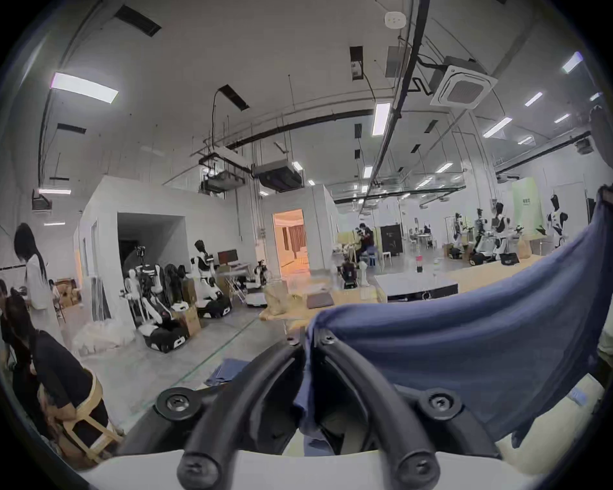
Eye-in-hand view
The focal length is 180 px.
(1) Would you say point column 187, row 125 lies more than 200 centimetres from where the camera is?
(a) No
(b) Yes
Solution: (b) Yes
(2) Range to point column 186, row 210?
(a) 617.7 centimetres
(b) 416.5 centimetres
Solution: (b) 416.5 centimetres
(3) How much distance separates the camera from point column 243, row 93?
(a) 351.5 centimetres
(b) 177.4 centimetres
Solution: (a) 351.5 centimetres
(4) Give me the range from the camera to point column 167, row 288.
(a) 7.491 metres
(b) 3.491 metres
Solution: (b) 3.491 metres
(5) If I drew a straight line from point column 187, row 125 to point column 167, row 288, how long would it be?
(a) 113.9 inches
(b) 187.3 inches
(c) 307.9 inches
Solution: (b) 187.3 inches
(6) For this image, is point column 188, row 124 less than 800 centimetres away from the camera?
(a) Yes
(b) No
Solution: (a) Yes
